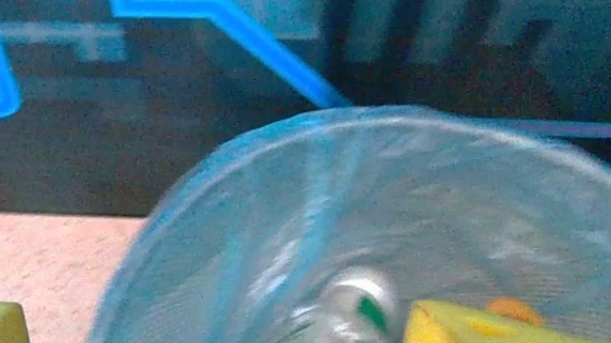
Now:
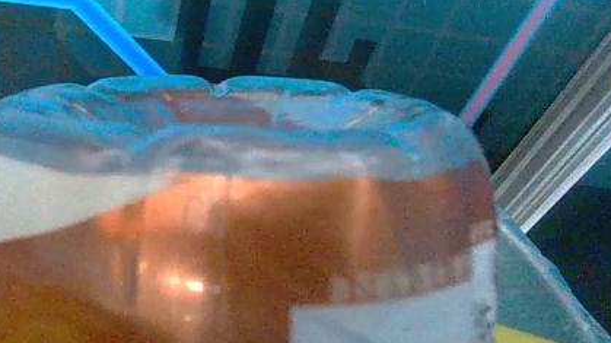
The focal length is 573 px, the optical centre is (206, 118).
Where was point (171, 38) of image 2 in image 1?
[315, 37]
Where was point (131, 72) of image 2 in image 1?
[274, 72]
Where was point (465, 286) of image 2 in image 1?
moved
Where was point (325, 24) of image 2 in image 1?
[489, 7]
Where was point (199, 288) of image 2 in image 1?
out of view
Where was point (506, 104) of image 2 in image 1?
out of view
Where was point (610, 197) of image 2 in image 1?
out of view
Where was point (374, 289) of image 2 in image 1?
out of view
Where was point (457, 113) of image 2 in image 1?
out of view
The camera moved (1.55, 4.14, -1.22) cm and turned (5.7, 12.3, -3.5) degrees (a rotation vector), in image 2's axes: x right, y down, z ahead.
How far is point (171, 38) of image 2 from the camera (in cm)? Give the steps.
Same point in image 1: (315, 37)
Lens distortion: small
With the camera's turn undone = (315, 37) rotated by (-5.7, -12.3, 3.5) degrees = (193, 99)
Shift in y = 99 - 38 = 61 px
Pixels from centre = 99 - 118 = -19 px
Depth = (focal length * move down - pixels from centre * move ahead) / shift = (573 * 4.14 - (-19) * (-1.22)) / 61 = (2372.22 - 23.18) / 61 = 2349.04 / 61 = 38.5 cm
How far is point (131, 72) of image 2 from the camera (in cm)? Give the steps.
Same point in image 1: (274, 72)
Lens distortion: small
With the camera's turn undone = (274, 72) rotated by (-5.7, -12.3, 3.5) degrees = (151, 130)
Shift in y = 130 - 72 = 58 px
Pixels from centre = 130 - 118 = 12 px
Depth = (focal length * move down - pixels from centre * move ahead) / shift = (573 * 4.14 - 12 * (-1.22)) / 58 = (2372.22 - (-14.64)) / 58 = 2386.86 / 58 = 41.2 cm
